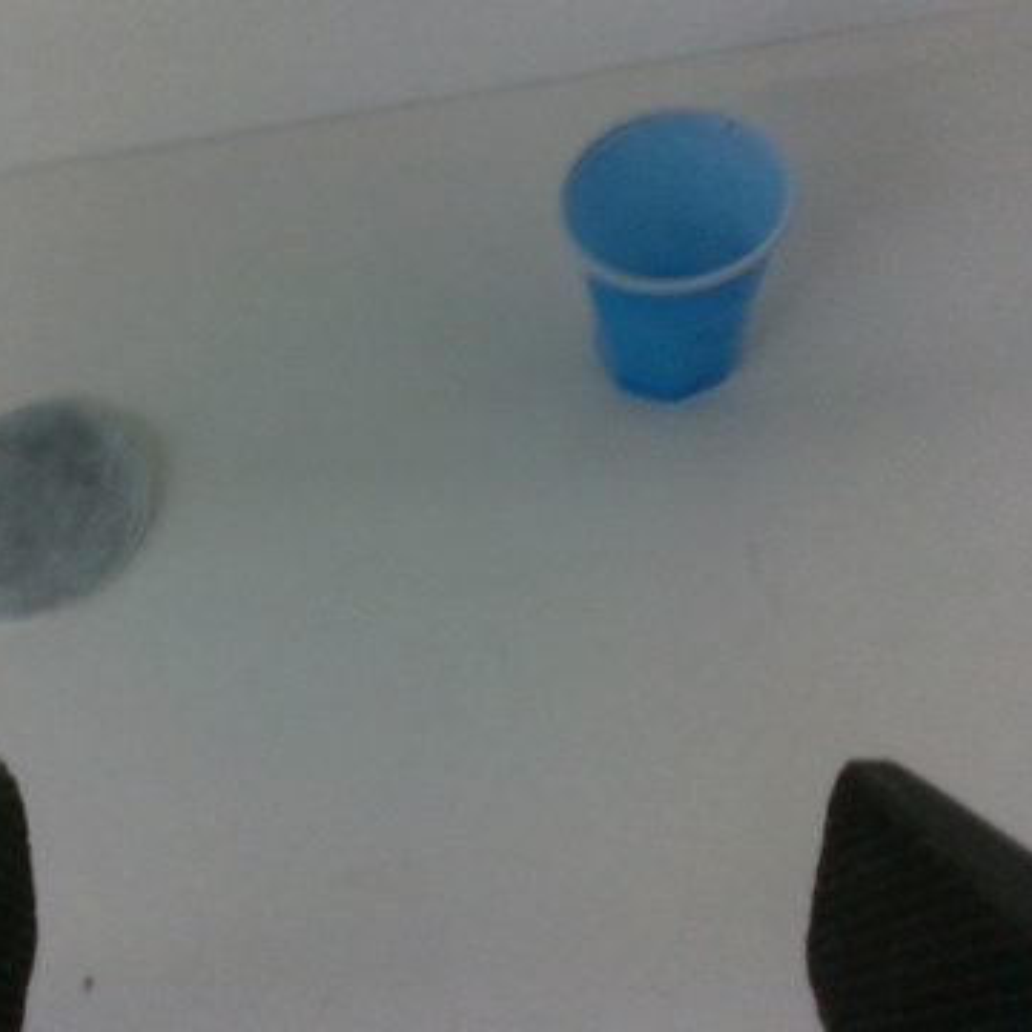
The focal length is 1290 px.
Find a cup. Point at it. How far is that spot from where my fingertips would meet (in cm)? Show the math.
Where the fingertips would meet: at (413, 872), depth ~ 11.9 cm
Cup: at (680, 182), depth ~ 41.8 cm
Forward = object depth - fingertip depth = 41.8 - 11.9 = 29.9 cm
Right of the fingertips ~ 10.4 cm
Down from the fingertips ~ -14.2 cm
Straight-line distance = sqrt(forward**2 + right**2 + down**2) = sqrt(29.9**2 + 10.4**2 + (-14.2)**2) = 34.7 cm
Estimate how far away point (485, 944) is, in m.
0.371
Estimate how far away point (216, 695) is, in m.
0.430
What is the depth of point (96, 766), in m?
0.425
